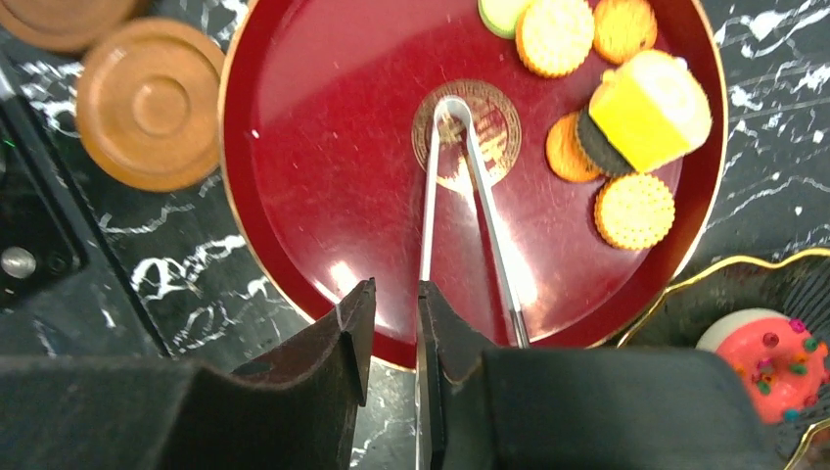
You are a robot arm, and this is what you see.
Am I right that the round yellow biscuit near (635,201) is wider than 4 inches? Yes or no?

No.

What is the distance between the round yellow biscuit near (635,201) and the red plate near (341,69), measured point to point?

Approx. 8.0 inches.

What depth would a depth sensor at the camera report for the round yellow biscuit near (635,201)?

Approx. 10.2 inches.

